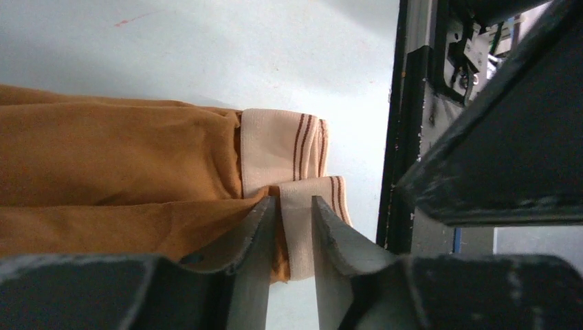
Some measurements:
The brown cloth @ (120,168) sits 10.7 centimeters from the camera.
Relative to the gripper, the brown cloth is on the left.
